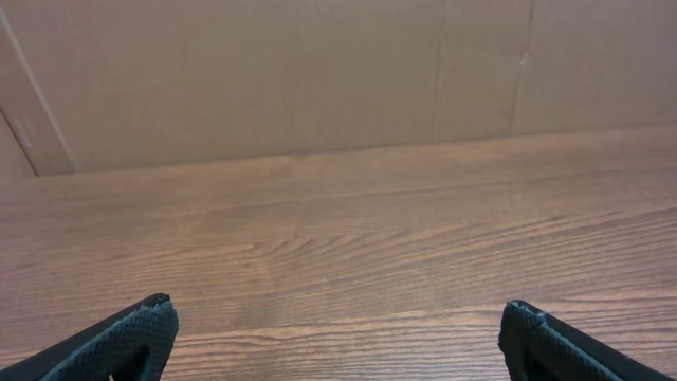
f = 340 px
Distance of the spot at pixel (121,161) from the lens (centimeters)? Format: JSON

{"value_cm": 60.6}

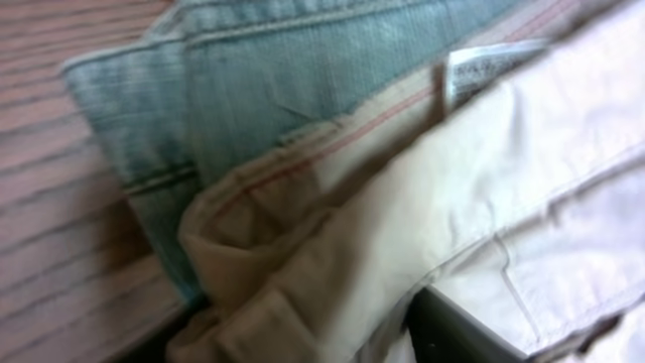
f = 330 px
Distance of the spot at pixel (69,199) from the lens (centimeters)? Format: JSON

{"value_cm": 10.6}

